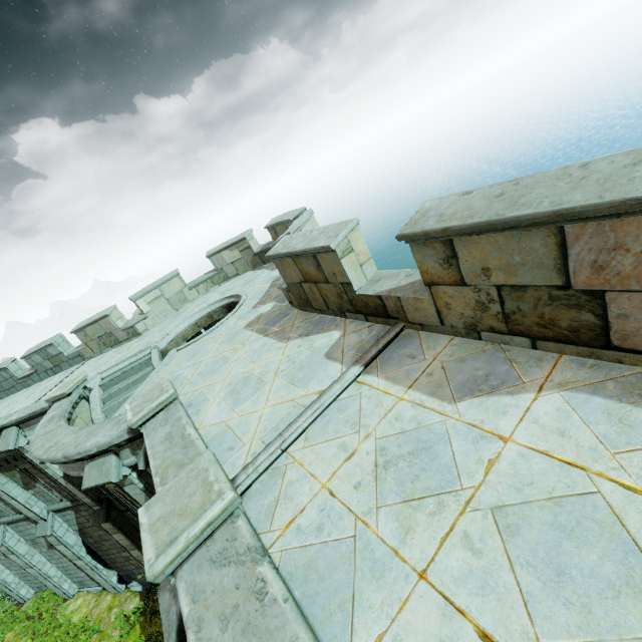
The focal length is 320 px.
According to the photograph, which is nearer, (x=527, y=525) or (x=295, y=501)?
(x=527, y=525)

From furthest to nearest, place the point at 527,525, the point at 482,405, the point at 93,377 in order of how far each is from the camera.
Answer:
the point at 93,377 > the point at 482,405 > the point at 527,525

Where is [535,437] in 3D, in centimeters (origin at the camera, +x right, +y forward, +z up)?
(169, 254, -92)

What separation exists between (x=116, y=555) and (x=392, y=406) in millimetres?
18463

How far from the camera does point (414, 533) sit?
2.37m

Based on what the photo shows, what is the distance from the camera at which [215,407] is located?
5.36 metres

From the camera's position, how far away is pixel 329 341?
5.43 m

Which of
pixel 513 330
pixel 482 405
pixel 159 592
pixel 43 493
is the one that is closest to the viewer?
pixel 482 405

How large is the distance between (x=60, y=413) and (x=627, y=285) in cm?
1183

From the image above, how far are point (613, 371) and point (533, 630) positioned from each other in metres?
2.05

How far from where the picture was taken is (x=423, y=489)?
261cm

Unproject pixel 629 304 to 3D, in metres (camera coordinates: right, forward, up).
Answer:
(2.30, 2.40, 0.12)

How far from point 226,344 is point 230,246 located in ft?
24.5

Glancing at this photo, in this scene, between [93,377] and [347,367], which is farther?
[93,377]

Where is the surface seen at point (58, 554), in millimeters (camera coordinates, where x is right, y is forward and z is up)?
(-12998, 15906, -11557)

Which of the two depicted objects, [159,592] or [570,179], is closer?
[570,179]

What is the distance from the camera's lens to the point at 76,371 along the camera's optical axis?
44.6 feet

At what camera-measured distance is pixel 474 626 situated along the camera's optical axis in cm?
182

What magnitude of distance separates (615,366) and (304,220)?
6853 mm

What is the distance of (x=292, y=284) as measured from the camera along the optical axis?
6.70 meters

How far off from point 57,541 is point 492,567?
767 inches

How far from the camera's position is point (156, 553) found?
2.82 metres

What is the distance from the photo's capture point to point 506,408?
113 inches
